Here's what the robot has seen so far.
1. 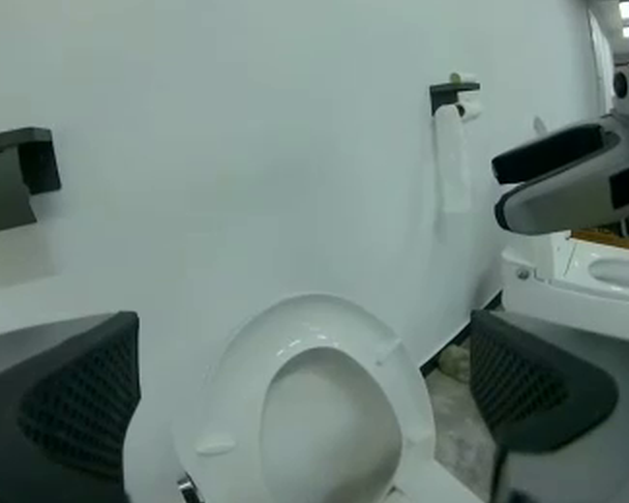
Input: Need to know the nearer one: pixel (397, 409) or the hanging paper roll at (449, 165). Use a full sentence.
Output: Of pixel (397, 409) and the hanging paper roll at (449, 165), nearest the camera position is pixel (397, 409).
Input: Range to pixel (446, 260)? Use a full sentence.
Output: The distance from the camera to pixel (446, 260) comes out to 40.6 in.
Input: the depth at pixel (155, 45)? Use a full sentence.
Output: The distance from the camera to pixel (155, 45) comes out to 15.1 in.
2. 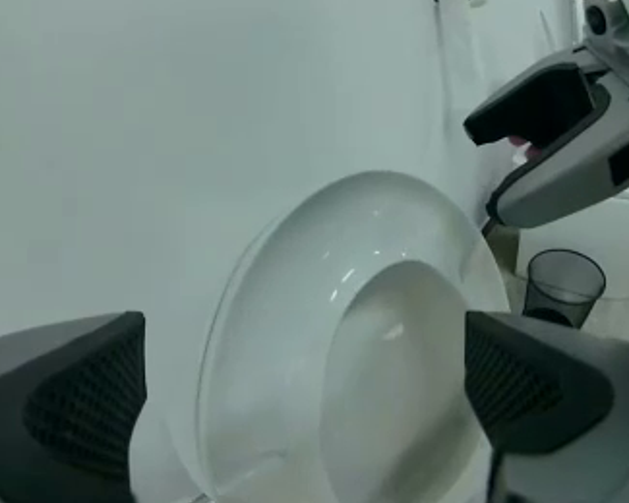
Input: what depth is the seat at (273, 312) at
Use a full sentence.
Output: The distance from the camera to the seat at (273, 312) is 7.1 in.
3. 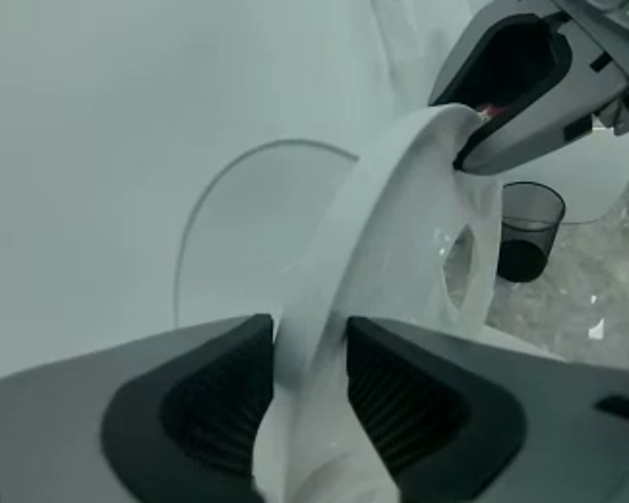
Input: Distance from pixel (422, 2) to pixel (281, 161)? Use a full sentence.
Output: The 3D distance between pixel (281, 161) and pixel (422, 2) comes to 42.9 in.
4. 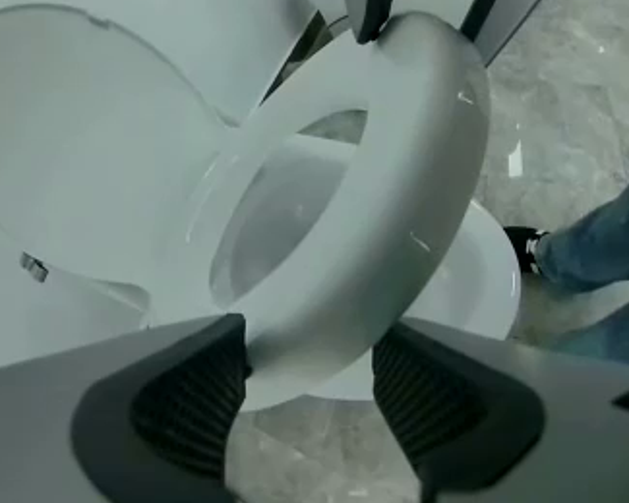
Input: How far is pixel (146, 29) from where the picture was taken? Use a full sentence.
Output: Along the camera's viewing axis, pixel (146, 29) is 21.4 in out.
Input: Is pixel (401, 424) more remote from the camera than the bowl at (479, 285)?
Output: nope
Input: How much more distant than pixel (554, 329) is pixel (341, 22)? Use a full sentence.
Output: The depth gap between pixel (554, 329) and the farther pixel (341, 22) is 10.2 in.
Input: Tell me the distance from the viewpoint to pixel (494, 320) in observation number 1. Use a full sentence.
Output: The estimated depth of pixel (494, 320) in observation number 1 from the camera is 4.0 in.
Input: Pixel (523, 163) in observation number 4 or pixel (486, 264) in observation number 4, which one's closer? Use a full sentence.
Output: Pixel (486, 264) in observation number 4 and pixel (523, 163) in observation number 4 differ in depth, and the closer of them is pixel (486, 264) in observation number 4.
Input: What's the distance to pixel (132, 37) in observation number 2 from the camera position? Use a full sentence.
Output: Pixel (132, 37) in observation number 2 sits 9.8 in from the camera.
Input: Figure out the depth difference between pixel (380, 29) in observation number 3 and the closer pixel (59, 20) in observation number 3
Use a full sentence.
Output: The range offset of pixel (380, 29) in observation number 3 beyond pixel (59, 20) in observation number 3 is 17.4 in.
